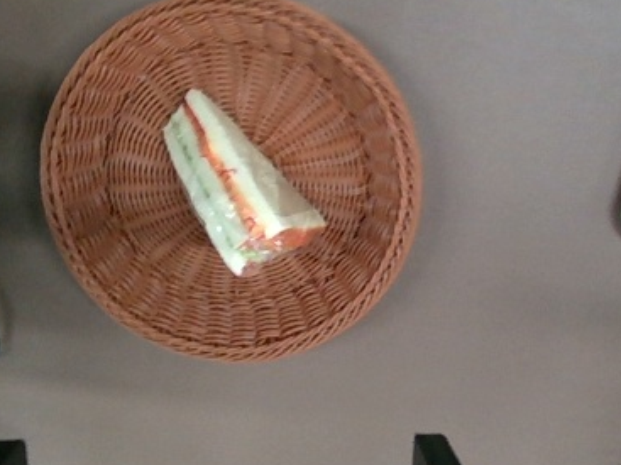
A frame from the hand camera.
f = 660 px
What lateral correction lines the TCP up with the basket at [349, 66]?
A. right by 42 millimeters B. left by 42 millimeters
A
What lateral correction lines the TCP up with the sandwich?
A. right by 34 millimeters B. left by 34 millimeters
B
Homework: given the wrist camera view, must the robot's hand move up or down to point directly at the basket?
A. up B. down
A
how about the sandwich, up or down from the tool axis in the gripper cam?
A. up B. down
A
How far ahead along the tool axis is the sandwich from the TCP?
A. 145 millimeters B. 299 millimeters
B
